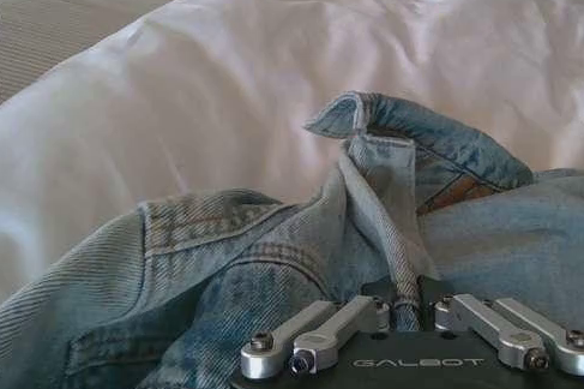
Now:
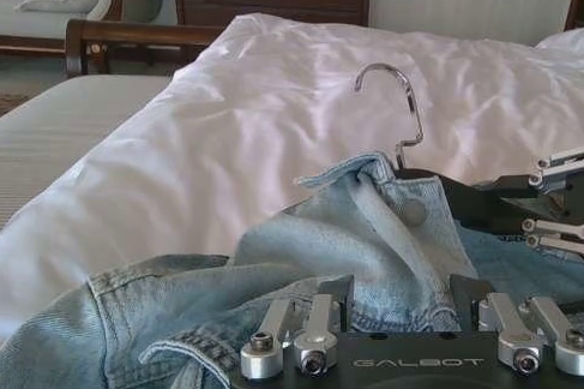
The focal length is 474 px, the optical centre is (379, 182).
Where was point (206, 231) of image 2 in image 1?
[271, 144]
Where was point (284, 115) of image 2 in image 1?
[381, 24]
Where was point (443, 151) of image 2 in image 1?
[557, 114]
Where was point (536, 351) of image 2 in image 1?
moved
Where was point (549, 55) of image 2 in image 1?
out of view
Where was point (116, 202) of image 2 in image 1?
[171, 83]
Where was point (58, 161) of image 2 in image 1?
[120, 14]
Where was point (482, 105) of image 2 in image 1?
out of view
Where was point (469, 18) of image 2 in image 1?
out of view
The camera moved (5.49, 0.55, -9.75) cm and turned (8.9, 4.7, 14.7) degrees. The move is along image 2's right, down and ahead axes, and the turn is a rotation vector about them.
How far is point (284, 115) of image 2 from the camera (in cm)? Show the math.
Match in image 1: (381, 24)
Lens distortion: small
With the camera's turn undone = (381, 24) rotated by (-8.9, -4.7, -14.7) degrees = (313, 110)
Parallax in x = 313 − 284 = 29 px
Pixels from centre = 313 − 379 = -66 px
Depth = (focal length × move right − pixels from centre × move ahead) / parallax = (474 × 5.49 − (-66) × (-9.75)) / 29 = (2602.26 − 643.5) / 29 = 1958.76 / 29 = 67.5 cm
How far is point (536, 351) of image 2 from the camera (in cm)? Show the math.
Match in image 1: it moved, so can't triangulate
Estimated depth ≈ 12.2 cm
